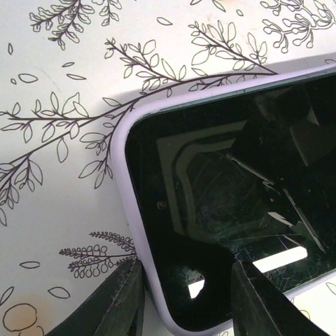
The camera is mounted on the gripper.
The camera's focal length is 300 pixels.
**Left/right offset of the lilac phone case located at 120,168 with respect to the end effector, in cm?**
2.1 left

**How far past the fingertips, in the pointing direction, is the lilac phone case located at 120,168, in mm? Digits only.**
13

